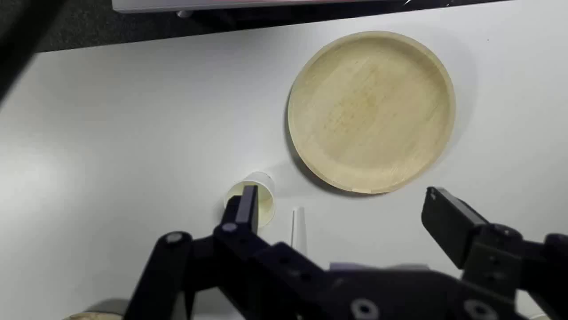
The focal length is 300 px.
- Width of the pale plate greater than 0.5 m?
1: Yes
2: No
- 2
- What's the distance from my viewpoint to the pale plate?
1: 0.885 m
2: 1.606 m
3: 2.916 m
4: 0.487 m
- 4
